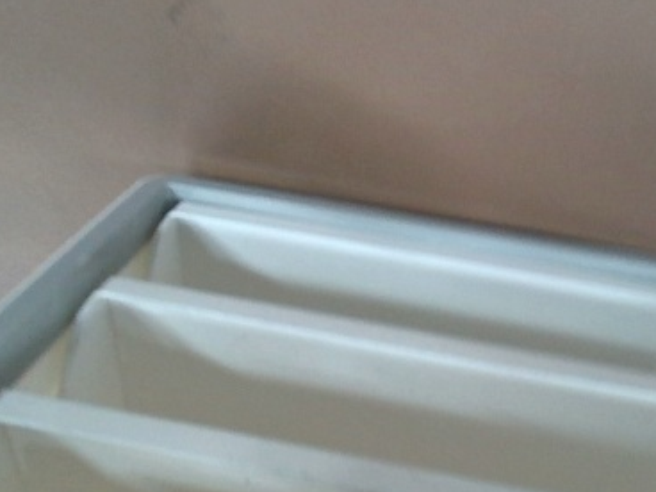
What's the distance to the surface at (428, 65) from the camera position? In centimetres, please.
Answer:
28.3 cm
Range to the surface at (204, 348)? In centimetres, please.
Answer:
26.7 cm
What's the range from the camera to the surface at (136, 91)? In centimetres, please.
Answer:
32.6 cm
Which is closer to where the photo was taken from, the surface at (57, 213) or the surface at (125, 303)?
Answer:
The surface at (125, 303)
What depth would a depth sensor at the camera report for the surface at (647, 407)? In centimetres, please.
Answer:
23.1 cm
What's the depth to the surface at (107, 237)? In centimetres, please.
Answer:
28.9 cm
